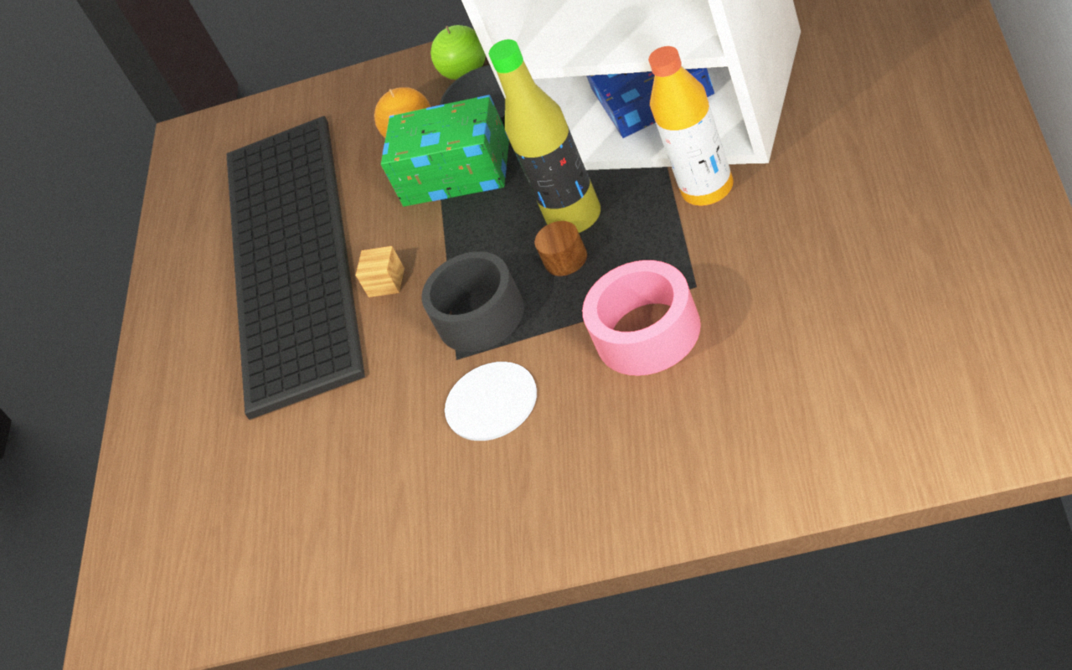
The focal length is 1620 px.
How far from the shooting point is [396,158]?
176.3 centimetres

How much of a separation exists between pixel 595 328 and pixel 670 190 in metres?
0.23

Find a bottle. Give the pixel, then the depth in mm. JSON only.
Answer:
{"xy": [688, 130], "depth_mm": 1590}

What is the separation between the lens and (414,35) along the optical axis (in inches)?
144.65

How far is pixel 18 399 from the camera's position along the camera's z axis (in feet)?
10.79

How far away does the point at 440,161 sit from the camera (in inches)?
69.18

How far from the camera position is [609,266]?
1651 millimetres

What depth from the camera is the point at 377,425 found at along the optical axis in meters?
1.61

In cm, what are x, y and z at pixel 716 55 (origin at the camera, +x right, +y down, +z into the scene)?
(17.7, -27.3, 158.2)

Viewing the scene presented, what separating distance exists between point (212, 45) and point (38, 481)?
1108 mm

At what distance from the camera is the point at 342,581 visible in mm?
1498

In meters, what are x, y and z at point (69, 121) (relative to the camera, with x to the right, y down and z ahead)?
(-1.122, -0.515, 3.896)

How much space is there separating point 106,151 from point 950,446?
278.8cm

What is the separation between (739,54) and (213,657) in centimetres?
76.1

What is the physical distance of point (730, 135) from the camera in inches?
67.05

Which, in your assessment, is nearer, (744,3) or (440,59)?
(744,3)

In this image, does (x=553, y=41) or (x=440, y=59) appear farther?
(x=440, y=59)

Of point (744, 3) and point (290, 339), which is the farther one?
point (290, 339)
